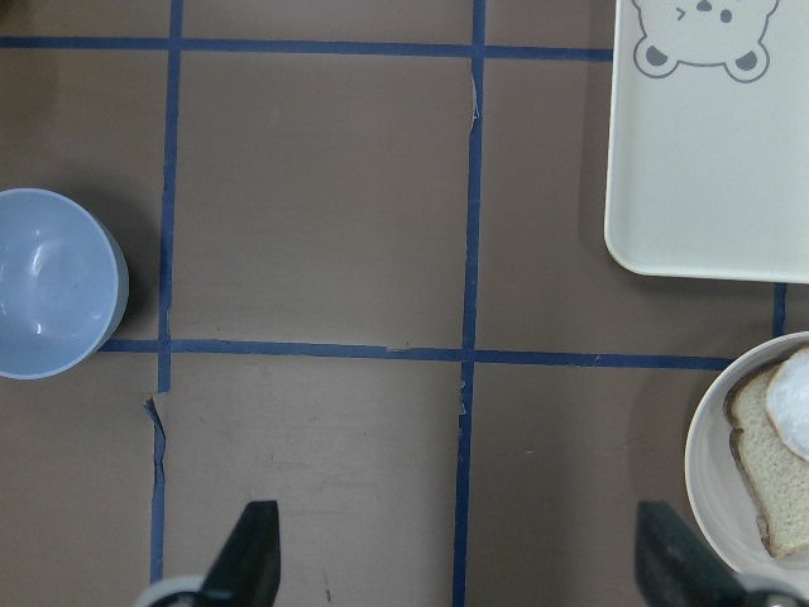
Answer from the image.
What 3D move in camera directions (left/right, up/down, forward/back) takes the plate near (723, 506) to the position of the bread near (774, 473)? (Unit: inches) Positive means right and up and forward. (+1.3, +1.1, -0.4)
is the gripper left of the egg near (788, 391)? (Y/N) Y
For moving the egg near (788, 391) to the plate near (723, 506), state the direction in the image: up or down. down
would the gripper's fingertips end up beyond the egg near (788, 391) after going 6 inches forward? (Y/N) N
